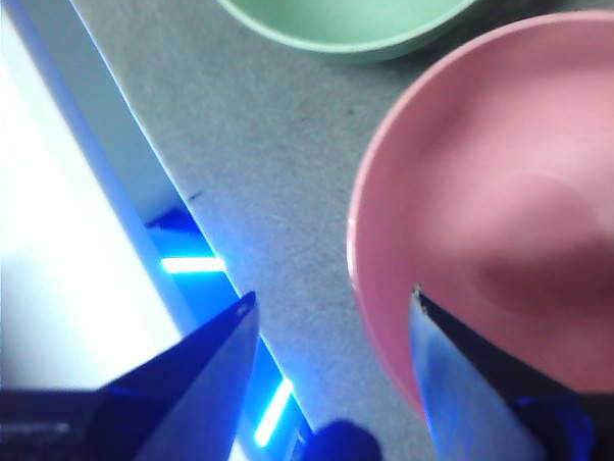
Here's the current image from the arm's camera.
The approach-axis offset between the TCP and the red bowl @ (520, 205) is 10.4 centimeters.
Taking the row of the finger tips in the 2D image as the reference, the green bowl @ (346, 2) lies above it.
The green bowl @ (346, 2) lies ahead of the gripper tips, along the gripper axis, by 16.4 centimeters.
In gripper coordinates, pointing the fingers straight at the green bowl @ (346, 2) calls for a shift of 0.6 centimeters to the right and 8.9 centimeters up.
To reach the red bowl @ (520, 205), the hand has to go right.
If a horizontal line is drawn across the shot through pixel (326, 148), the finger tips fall below it.
